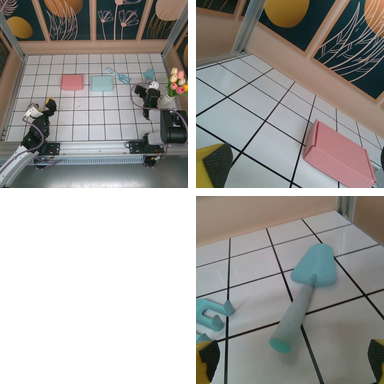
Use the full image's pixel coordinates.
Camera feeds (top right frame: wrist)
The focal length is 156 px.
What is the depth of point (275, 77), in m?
0.557
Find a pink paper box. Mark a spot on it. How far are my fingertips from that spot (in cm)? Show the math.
Where the fingertips would meet: pixel (306, 151), depth ≈ 9.4 cm
Pink paper box: pixel (338, 156), depth ≈ 31.7 cm
Forward = object depth − fingertip depth = 31.7 − 9.4 = 22.3 cm
Right of the fingertips ≈ 6.9 cm
Down from the fingertips ≈ 9.3 cm
Distance = √(forward² + right² + down²) = √(22.3² + 6.9² + 9.3²) = 25.1 cm
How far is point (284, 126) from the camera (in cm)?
37.0
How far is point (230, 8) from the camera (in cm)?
46.9
